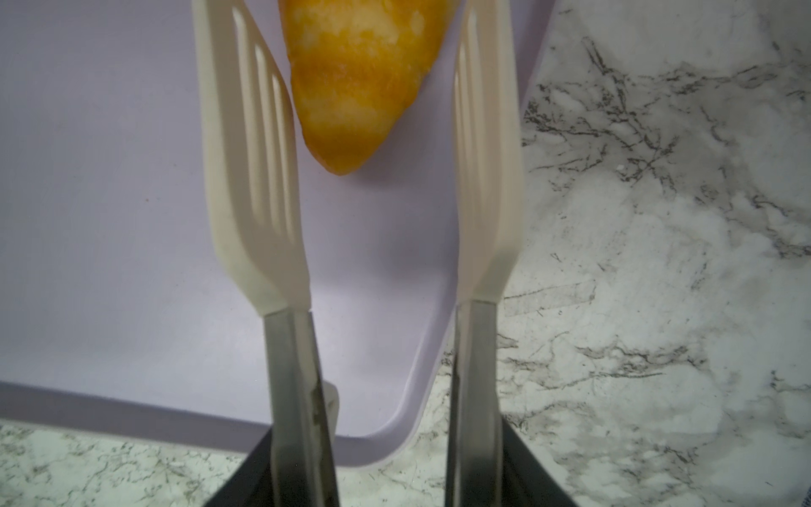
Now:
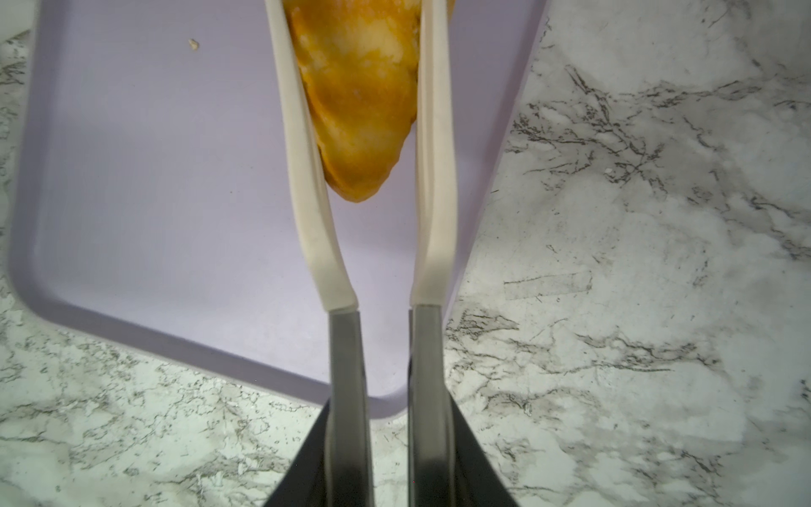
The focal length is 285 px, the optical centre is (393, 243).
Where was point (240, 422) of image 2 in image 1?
[189, 484]
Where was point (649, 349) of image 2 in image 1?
[645, 355]
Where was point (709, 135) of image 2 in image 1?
[723, 128]
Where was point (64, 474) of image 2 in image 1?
out of view
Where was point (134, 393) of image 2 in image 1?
[34, 468]
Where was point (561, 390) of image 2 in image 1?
[558, 405]
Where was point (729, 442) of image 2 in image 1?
[706, 434]
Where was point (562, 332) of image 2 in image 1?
[562, 346]
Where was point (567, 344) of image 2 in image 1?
[566, 358]
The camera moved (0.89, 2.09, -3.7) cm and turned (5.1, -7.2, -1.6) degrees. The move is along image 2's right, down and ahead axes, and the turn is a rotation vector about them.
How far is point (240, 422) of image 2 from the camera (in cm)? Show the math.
Same point in image 1: (189, 484)
Lens distortion: small, but non-square pixels can throw off triangulation
Depth ~ 19.8 cm
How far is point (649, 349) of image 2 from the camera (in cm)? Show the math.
Same point in image 1: (645, 355)
Lens distortion: small
Corrected for the turn = (645, 355) rotated by (-5.1, 7.2, 1.6) degrees = (727, 413)
Disparity in x = 727 - 649 = 78 px
Pixels from centre = 727 - 393 = 334 px
Depth = (focal length * move right - pixels from centre * move ahead) / disparity = (285 * 0.89 - 334 * (-3.7)) / 78 = (253.65 - (-1235.8)) / 78 = 1489.45 / 78 = 19.1 cm
